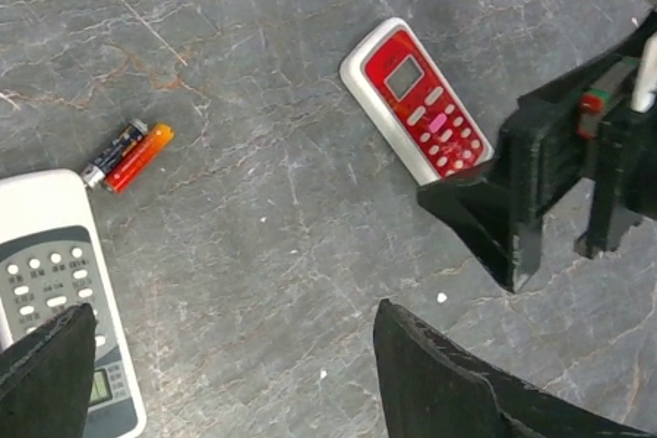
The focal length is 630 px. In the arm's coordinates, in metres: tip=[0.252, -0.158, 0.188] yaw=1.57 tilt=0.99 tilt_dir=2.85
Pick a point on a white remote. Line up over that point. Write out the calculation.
White remote: at (29, 211)
Where the gripper would land: (90, 298)
Gap right in the picture ≈ -0.031 m
Gap up in the picture ≈ 0.039 m
Picture right, in the arm's axes = (cos(yaw), sin(yaw)) = (cos(1.57), sin(1.57)) = (0.001, 1.000)
Picture up, in the arm's axes = (-sin(yaw), cos(yaw)) = (-1.000, 0.001)
Move = gap right × picture right + gap up × picture up = -0.031 × (0.001, 1.000) + 0.039 × (-1.000, 0.001) = (-0.039, -0.031) m
Target = tip + move = (0.252, -0.158) + (-0.039, -0.031) = (0.213, -0.189) m
Length of the move = √((-0.039)² + (-0.031)²) = 0.050 m
Lined up before the move (within 0.02 m)? 0.050 ≥ 0.02, so no
